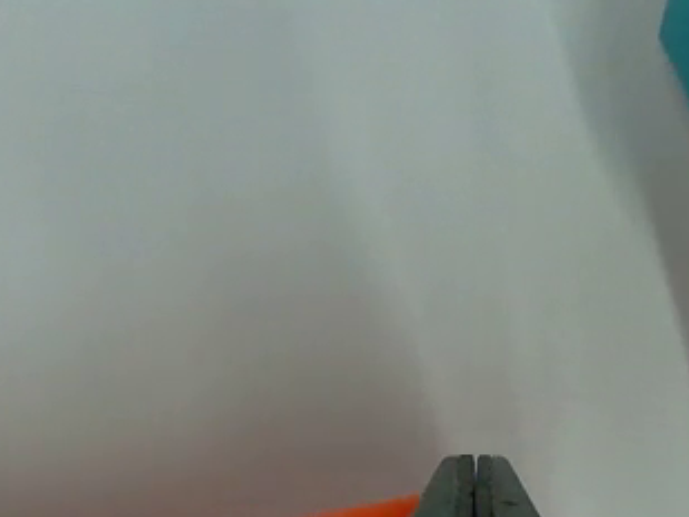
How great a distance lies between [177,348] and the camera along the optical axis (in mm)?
457

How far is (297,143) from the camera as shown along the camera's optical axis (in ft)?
1.528

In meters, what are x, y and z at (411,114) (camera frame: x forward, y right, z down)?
(0.455, 0.035, -0.072)

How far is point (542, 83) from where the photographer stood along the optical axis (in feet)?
1.452

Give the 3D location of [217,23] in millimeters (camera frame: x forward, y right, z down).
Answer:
(491, -64, -121)

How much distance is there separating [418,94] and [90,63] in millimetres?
177

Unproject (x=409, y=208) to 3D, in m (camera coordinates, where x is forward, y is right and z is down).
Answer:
(0.445, 0.033, -0.024)

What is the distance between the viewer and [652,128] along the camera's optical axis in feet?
1.393

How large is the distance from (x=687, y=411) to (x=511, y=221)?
0.414ft

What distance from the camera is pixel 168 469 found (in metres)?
0.444

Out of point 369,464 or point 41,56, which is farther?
point 41,56

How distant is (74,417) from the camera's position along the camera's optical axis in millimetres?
461

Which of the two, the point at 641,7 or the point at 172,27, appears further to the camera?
the point at 172,27

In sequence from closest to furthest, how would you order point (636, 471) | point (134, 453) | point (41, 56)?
point (636, 471), point (134, 453), point (41, 56)

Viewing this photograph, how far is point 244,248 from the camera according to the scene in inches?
18.11

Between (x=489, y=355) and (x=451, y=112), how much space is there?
12.5 centimetres

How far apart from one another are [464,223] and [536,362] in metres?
0.078

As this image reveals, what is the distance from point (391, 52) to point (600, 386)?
7.92 inches

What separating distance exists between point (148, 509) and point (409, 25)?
0.913ft

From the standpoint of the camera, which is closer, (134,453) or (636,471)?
(636,471)

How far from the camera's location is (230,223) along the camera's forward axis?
1.524 feet

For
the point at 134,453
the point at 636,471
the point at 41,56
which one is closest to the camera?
the point at 636,471

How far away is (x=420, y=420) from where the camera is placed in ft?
1.378
